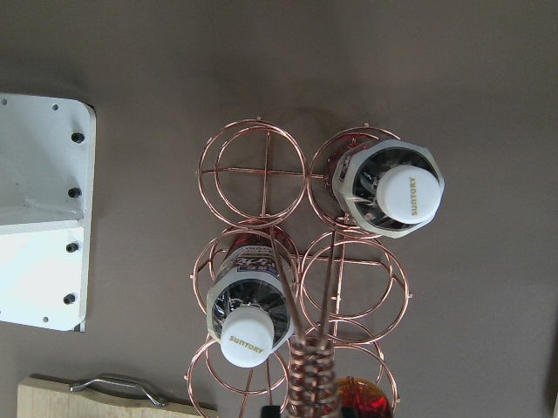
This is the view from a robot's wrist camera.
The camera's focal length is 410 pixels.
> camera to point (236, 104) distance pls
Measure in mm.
Depth: 427 mm.
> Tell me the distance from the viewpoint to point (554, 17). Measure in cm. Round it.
Close to 39 cm.
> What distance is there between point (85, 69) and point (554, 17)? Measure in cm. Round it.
Best guess: 48 cm.
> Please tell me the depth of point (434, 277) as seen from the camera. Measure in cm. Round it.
It's roughly 43 cm from the lens.
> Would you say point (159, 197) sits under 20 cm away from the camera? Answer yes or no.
no
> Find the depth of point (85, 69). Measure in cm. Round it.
That's 44 cm.
